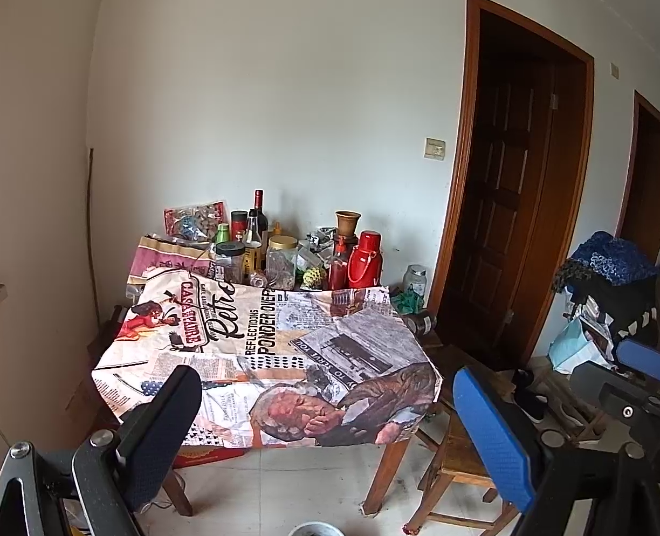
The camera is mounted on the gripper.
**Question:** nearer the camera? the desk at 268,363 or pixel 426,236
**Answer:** The desk at 268,363.

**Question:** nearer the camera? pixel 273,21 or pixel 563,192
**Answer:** Pixel 273,21.

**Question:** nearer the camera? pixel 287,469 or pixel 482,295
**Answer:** Pixel 287,469.

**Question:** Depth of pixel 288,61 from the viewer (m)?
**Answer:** Approximately 1.064 meters.

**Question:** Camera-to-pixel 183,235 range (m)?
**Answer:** Approximately 1.197 meters.

